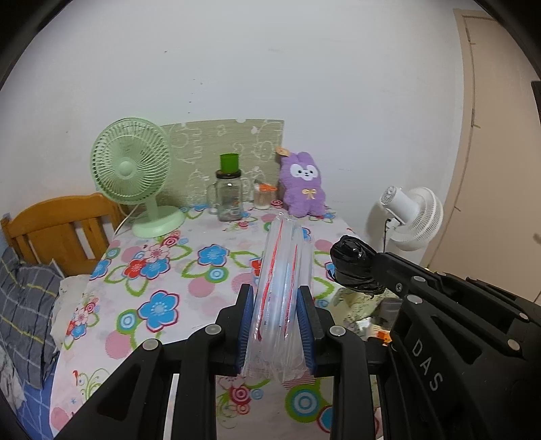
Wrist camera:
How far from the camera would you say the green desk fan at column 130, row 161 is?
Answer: 35 cm
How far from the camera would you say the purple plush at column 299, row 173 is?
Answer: 62 cm
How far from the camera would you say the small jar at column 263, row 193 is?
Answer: 63 cm
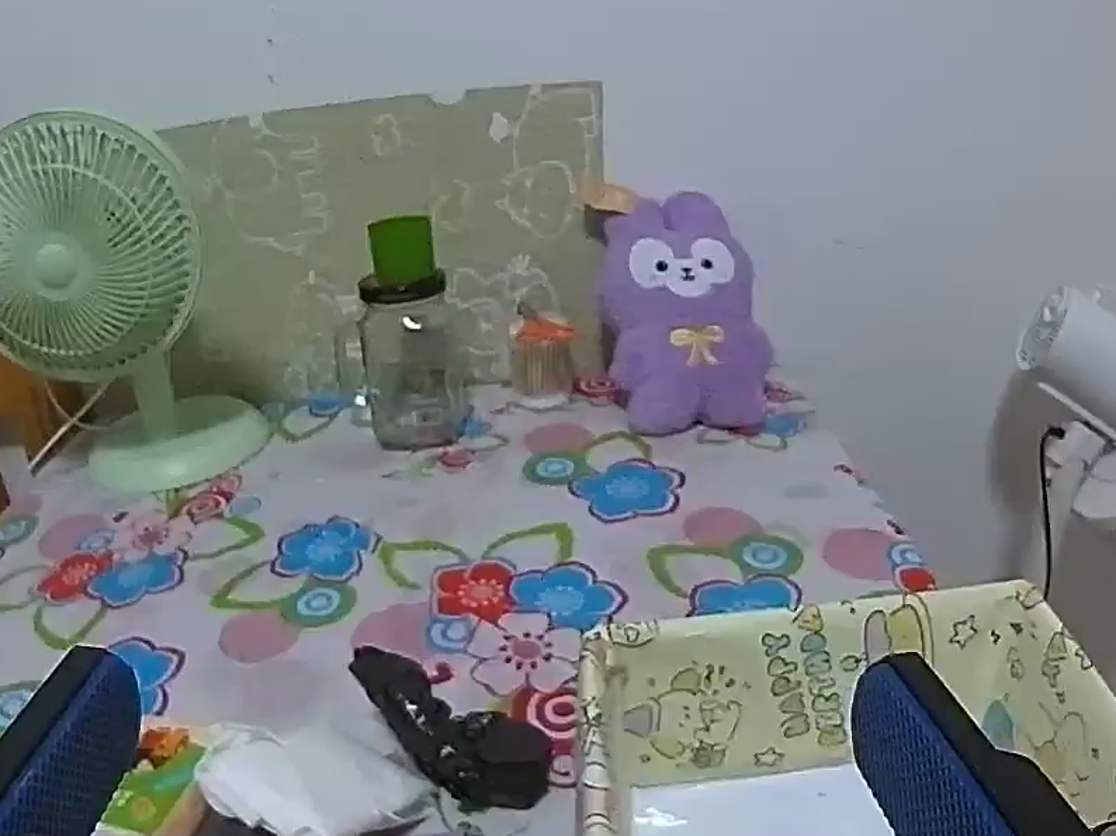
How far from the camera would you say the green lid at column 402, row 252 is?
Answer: 67 cm
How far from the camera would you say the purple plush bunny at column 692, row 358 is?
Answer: 69 cm
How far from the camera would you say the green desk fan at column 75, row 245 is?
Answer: 57 cm
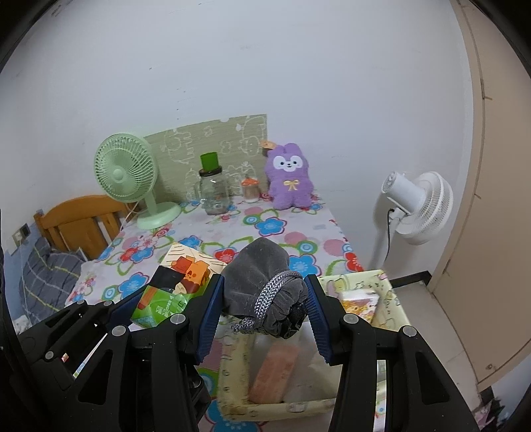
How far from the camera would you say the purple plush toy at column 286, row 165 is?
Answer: 60 cm
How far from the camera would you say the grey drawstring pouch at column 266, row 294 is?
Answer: 10 cm
